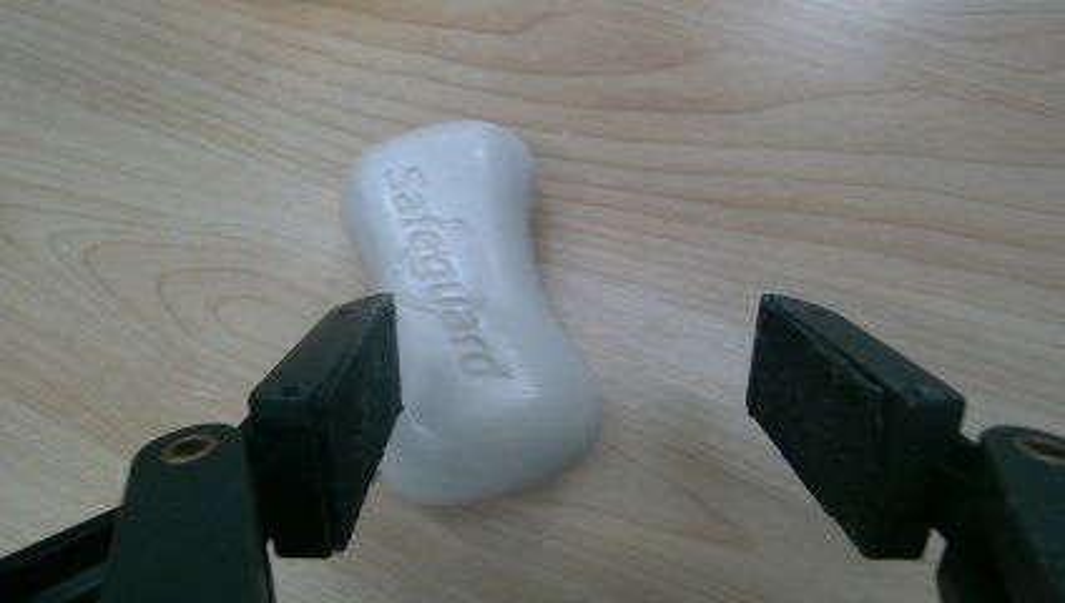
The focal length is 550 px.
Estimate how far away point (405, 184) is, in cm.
12.8
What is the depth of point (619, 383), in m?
0.14
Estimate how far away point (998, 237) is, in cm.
14.0
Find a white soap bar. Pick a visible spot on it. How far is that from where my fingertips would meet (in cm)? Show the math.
Where the fingertips would meet: pixel (574, 332), depth ≈ 11.2 cm
White soap bar: pixel (470, 330), depth ≈ 11.7 cm
Forward = object depth - fingertip depth = 11.7 - 11.2 = 0.5 cm
Right of the fingertips ≈ -2.2 cm
Down from the fingertips ≈ 0.0 cm
Distance = √(forward² + right² + down²) = √(0.5² + (-2.2)² + 0.0²) = 2.3 cm
